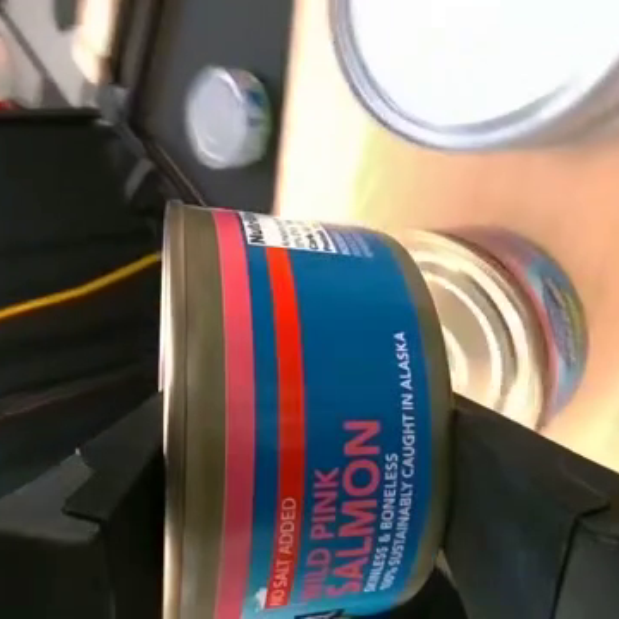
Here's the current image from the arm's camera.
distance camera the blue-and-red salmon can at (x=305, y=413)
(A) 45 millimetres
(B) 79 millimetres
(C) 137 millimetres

(B) 79 millimetres

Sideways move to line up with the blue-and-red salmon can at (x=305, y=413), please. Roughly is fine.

3 millimetres to the left

